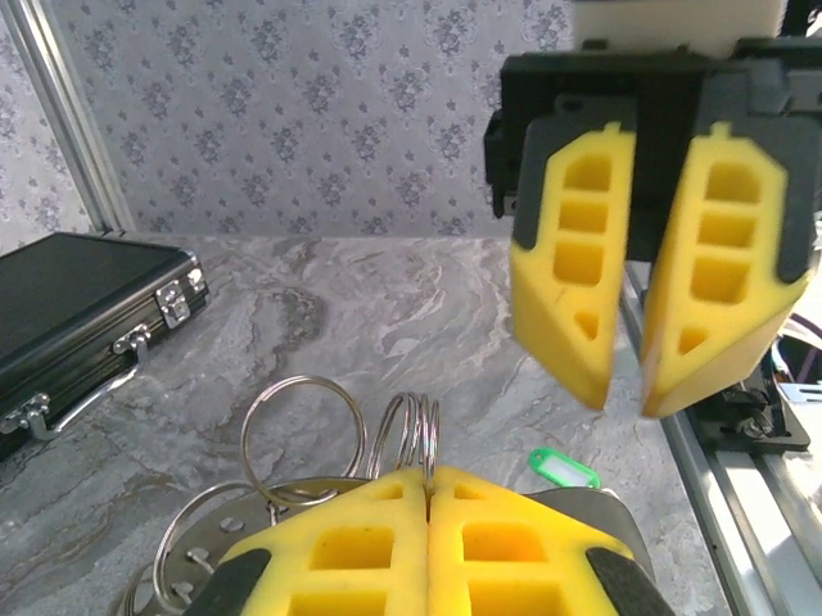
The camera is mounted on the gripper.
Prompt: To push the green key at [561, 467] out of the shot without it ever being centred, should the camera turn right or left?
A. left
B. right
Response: A. left

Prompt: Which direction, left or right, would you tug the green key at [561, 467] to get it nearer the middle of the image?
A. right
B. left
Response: B. left

